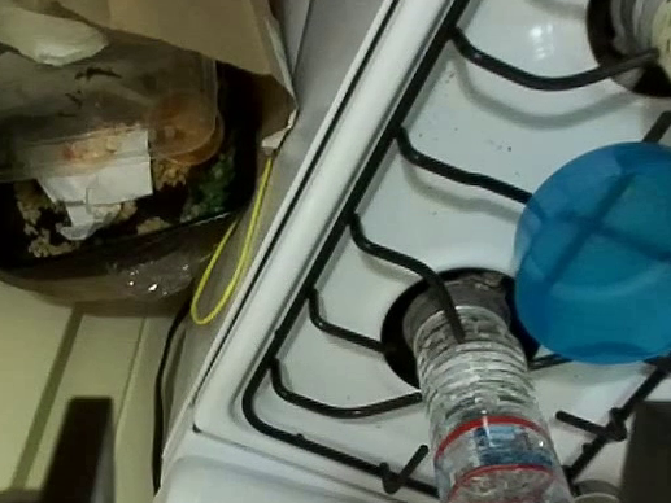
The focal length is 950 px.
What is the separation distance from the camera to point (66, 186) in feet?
2.408

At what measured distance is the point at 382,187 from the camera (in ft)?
1.872

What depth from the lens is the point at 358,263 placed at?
59.8cm

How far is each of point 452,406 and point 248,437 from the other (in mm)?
168

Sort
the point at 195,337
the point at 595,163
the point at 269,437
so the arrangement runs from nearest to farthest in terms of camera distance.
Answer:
1. the point at 595,163
2. the point at 269,437
3. the point at 195,337

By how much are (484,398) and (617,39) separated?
0.196 metres

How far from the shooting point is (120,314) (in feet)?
2.868

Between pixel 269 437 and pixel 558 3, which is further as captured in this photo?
pixel 269 437

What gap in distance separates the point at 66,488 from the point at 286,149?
535 millimetres

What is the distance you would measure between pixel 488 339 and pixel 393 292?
67 millimetres

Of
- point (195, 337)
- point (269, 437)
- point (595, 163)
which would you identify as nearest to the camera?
point (595, 163)

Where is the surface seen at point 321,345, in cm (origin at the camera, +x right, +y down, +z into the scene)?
(-1.0, 6.2, 63.0)

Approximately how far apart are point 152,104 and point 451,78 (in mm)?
295

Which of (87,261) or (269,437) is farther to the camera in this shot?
(87,261)

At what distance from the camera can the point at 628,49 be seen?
526 mm

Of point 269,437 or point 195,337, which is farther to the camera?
point 195,337

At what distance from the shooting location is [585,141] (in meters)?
0.552

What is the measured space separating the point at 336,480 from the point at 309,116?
250 millimetres

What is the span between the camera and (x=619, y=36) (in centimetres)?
52.4

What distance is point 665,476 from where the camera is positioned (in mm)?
153

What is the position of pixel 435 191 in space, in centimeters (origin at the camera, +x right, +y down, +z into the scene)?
(5.6, -3.4, 57.3)

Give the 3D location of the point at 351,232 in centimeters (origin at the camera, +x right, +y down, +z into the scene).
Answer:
(0.8, -1.0, 55.8)

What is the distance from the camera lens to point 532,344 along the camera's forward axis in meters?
0.616
